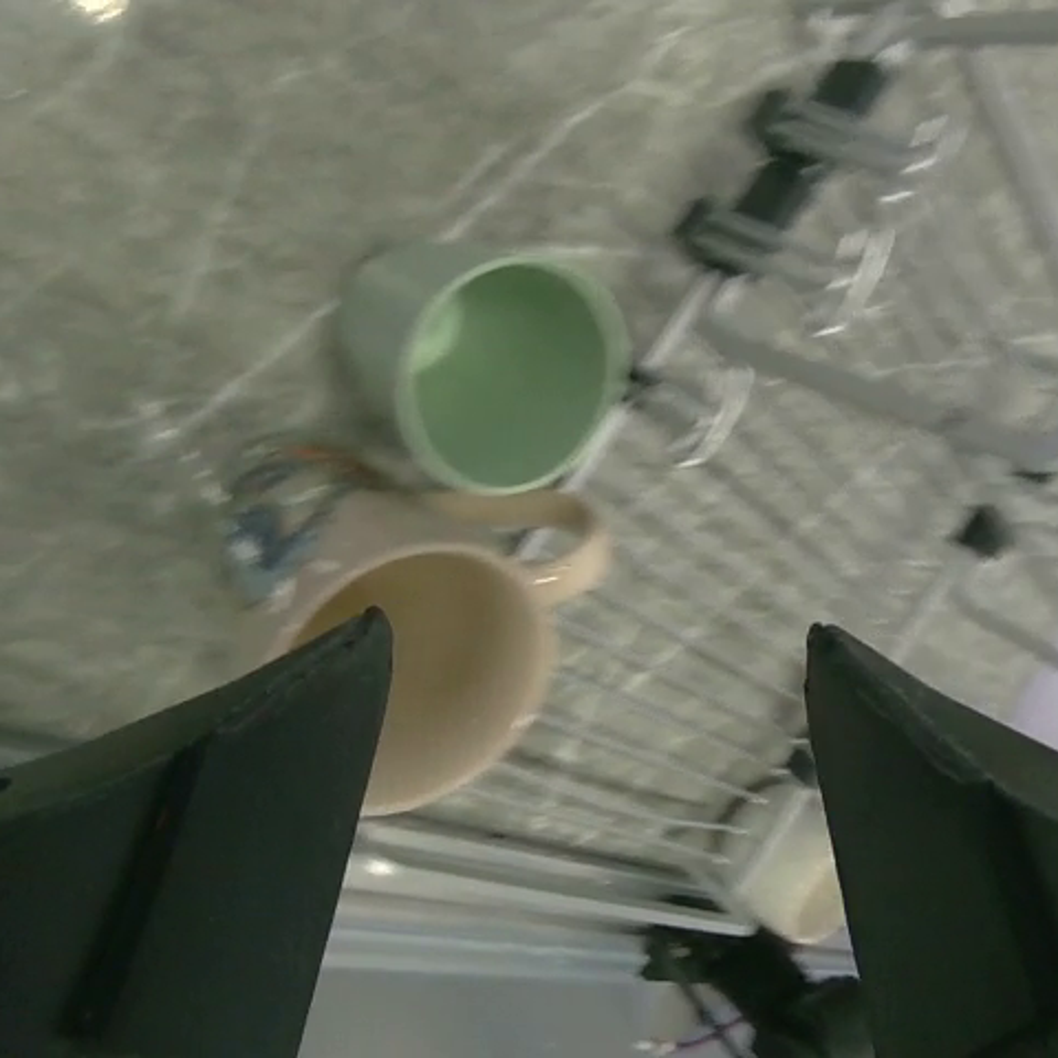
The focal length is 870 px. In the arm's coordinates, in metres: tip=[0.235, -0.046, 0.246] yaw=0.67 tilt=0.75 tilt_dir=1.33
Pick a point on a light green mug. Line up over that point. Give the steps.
Light green mug: pixel (488, 353)
Going straight down, the gripper lands at: (246, 353)
Offset right in the picture: about 0.076 m
Offset up in the picture: about 0.000 m
Picture right, in the arm's axes = (cos(yaw), sin(yaw)) = (cos(0.67), sin(0.67)) = (0.784, 0.621)
Picture up, in the arm's axes = (-sin(yaw), cos(yaw)) = (-0.621, 0.784)
Move = offset right * picture right + offset up * picture up = 0.076 * (0.784, 0.621) + 0.000 * (-0.621, 0.784) = (0.060, 0.047) m
New position = tip + move = (0.235, -0.046) + (0.060, 0.047) = (0.295, 0.001) m
Distance to move = sqrt(0.060^2 + 0.047^2) = 0.076 m
Already lined up (within 0.02 m)? 0.076 >= 0.02, so no
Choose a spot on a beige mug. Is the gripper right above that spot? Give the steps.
Beige mug: pixel (468, 607)
Going straight down, the gripper lands at: (246, 353)
Offset right in the picture: about 0.032 m
Offset up in the picture: about -0.066 m
Picture right, in the arm's axes = (cos(yaw), sin(yaw)) = (cos(0.67), sin(0.67)) = (0.784, 0.621)
Picture up, in the arm's axes = (-sin(yaw), cos(yaw)) = (-0.621, 0.784)
Move = offset right * picture right + offset up * picture up = 0.032 * (0.784, 0.621) + (-0.066) * (-0.621, 0.784) = (0.066, -0.032) m
New position = tip + move = (0.235, -0.046) + (0.066, -0.032) = (0.301, -0.078) m
Distance to move = sqrt(0.066^2 + (-0.032)^2) = 0.073 m
Lined up (within 0.02 m)? 0.073 >= 0.02, so no
